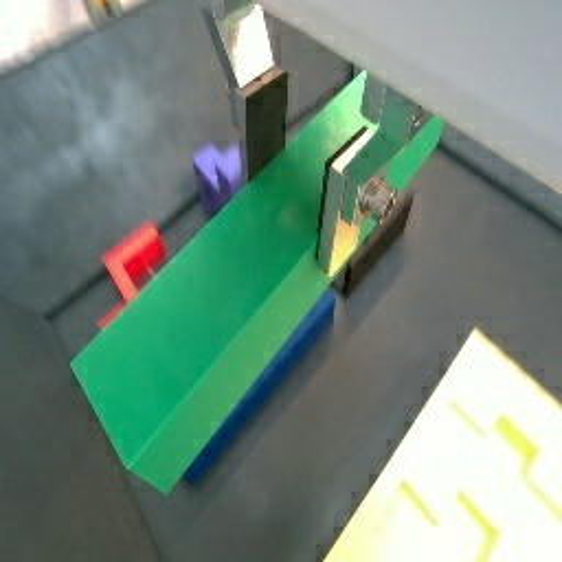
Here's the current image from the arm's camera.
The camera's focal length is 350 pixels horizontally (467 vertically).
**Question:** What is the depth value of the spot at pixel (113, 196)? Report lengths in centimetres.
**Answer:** 44.2 centimetres

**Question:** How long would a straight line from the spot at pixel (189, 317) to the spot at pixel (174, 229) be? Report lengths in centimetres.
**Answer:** 36.8 centimetres

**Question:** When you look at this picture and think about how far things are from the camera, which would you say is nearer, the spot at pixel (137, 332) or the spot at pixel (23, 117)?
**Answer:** The spot at pixel (137, 332)

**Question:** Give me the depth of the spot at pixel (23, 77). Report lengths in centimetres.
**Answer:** 38.4 centimetres

